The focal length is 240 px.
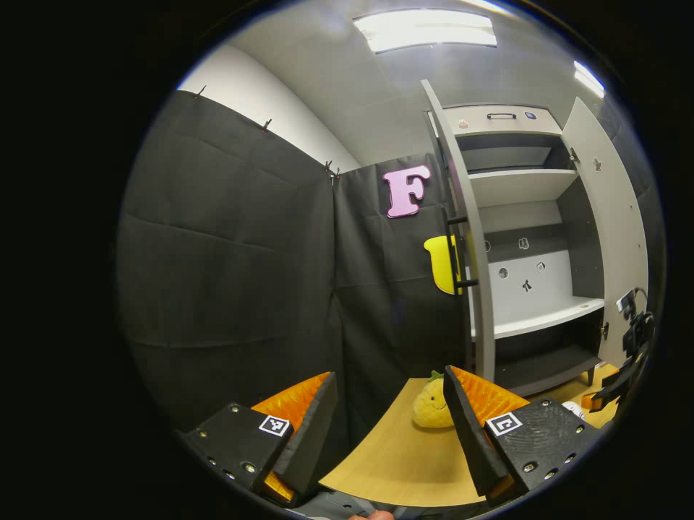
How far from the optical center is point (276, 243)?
1182mm

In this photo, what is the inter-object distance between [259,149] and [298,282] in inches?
36.14

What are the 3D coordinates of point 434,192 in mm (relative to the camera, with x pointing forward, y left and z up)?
(1237, -505, 460)

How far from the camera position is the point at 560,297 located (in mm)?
504

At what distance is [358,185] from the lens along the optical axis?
1516mm

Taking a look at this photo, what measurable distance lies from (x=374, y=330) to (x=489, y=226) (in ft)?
2.955

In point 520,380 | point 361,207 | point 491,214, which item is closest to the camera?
point 520,380

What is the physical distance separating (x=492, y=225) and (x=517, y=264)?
0.180 metres

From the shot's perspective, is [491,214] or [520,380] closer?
[520,380]

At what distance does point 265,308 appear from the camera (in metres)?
1.039

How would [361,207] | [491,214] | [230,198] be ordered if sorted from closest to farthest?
[491,214], [230,198], [361,207]

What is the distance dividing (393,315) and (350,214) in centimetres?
77.8

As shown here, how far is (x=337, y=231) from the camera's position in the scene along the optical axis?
1518mm

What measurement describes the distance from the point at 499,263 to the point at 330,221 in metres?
1.184

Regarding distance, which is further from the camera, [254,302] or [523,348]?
[254,302]

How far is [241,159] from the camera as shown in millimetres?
1044

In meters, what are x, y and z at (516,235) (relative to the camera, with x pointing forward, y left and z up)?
(0.626, -0.570, 0.102)

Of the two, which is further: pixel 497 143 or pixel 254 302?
pixel 254 302

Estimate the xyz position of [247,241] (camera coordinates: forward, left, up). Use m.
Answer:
(1.036, 0.482, 0.100)

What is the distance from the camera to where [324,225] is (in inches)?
60.73

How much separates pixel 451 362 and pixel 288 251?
111.3 cm

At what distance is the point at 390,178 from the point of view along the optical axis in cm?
140.3

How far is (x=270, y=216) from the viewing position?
117.8 cm
